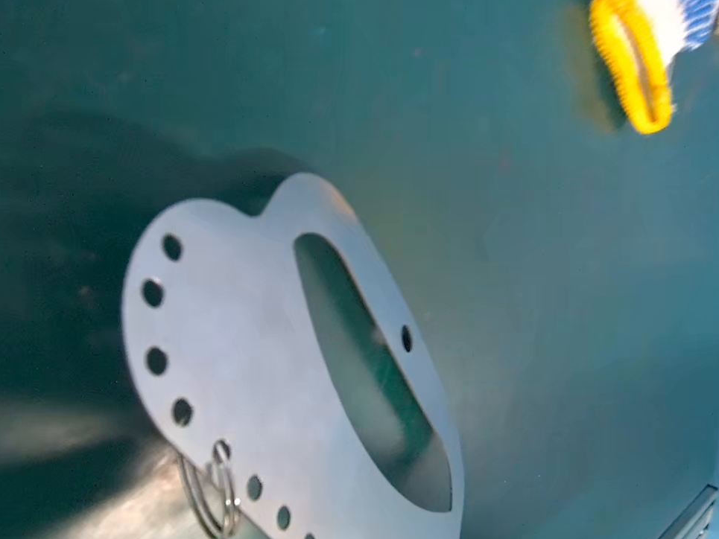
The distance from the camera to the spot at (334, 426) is 129 millimetres.
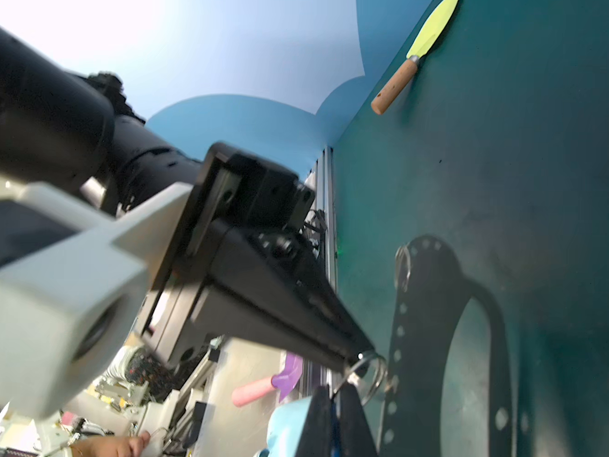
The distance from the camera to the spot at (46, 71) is 133 millimetres.
